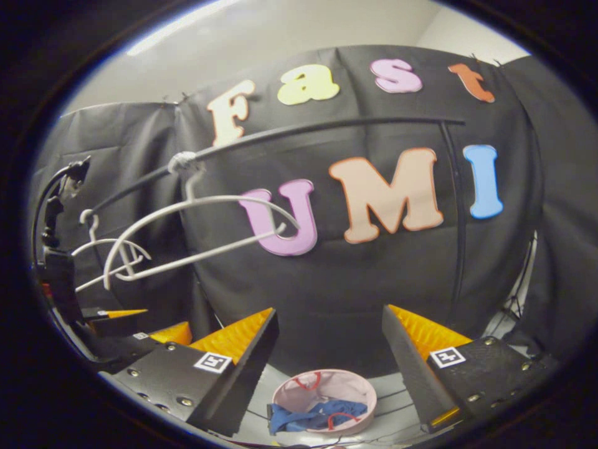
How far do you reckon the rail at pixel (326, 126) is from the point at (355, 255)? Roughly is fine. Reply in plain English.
Around 50 cm, point to point.
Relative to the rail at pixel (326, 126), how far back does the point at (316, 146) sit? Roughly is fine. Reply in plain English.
The point at (316, 146) sits 35 cm further back.
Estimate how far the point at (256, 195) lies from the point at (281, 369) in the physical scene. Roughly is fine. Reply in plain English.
About 106 cm.
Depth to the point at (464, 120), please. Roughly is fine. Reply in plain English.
About 44 cm.
